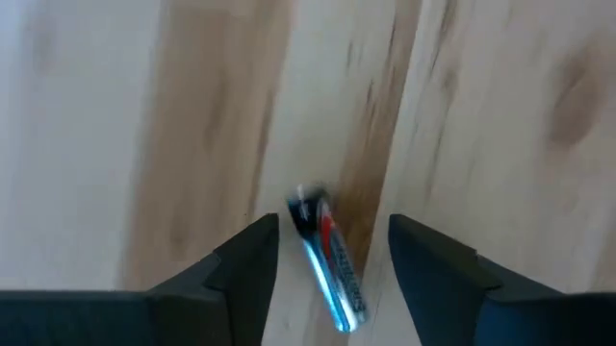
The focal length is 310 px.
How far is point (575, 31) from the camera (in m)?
0.113
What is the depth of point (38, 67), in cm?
10.6
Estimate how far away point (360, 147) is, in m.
0.113
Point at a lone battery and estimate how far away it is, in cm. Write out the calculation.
Location: (327, 274)
Edges: (311, 264), (347, 251)
Size in pixels = √((347 − 311)² + (264 − 251)²) = 38 px
Physical size ≈ 1.3 cm
Depth = focal length × physical size / size in pixels = 310 × 1.3 / 38 = 10.6 cm
